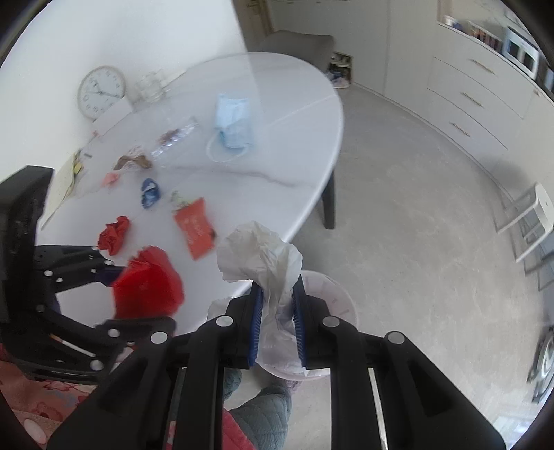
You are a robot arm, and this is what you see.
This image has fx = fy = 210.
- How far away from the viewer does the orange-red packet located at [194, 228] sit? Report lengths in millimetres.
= 282
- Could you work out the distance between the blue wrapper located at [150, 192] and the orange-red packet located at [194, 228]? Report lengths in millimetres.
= 154
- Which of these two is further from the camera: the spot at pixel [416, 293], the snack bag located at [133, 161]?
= spot at pixel [416, 293]
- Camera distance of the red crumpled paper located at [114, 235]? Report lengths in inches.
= 11.7
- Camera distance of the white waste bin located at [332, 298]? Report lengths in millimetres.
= 517
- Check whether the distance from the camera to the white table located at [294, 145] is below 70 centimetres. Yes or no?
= Yes
